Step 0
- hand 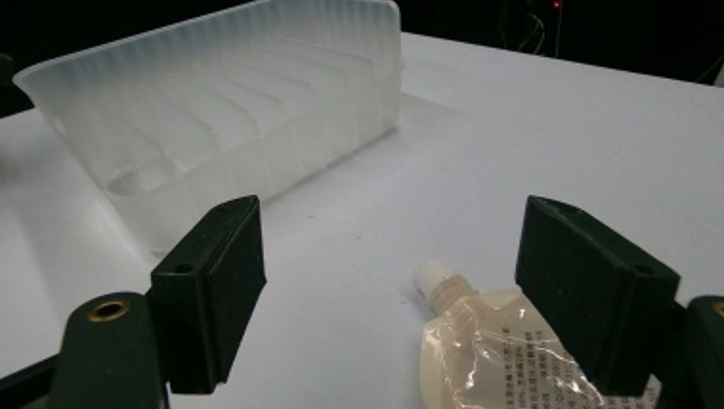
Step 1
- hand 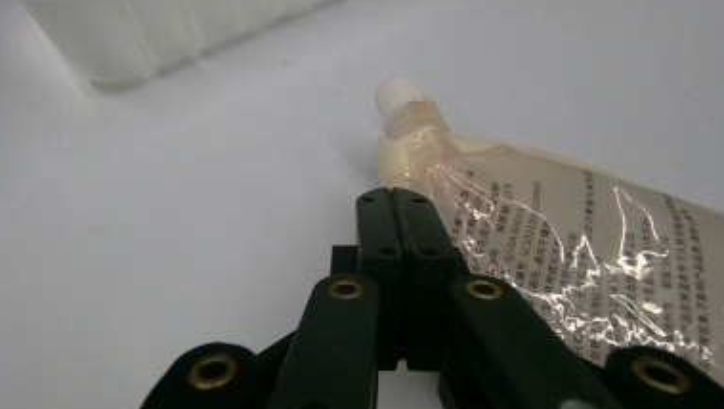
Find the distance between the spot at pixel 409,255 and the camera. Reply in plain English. The range from the camera to the spot at pixel 409,255 is 8.0 centimetres.
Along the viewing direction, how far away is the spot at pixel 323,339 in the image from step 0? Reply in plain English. The spot at pixel 323,339 in the image from step 0 has a depth from the camera of 19.1 centimetres.
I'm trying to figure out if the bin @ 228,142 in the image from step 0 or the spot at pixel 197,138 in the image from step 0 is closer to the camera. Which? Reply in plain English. Of the bin @ 228,142 in the image from step 0 and the spot at pixel 197,138 in the image from step 0, the lower depth value goes to the bin @ 228,142 in the image from step 0.
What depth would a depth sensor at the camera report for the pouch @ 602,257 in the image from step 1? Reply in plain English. Looking through the camera, the pouch @ 602,257 in the image from step 1 is about 10.4 centimetres away.
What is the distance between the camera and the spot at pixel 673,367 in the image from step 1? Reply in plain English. The distance between the lens and the spot at pixel 673,367 in the image from step 1 is 5.6 centimetres.
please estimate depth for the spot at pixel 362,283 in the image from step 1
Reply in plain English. The spot at pixel 362,283 in the image from step 1 appears at a camera distance of 7.3 centimetres.
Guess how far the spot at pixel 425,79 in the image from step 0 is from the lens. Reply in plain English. Relative to the camera, the spot at pixel 425,79 in the image from step 0 sits at a depth of 41.7 centimetres.
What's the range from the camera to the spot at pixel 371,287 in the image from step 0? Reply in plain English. The image puts the spot at pixel 371,287 in the image from step 0 at a depth of 21.3 centimetres.
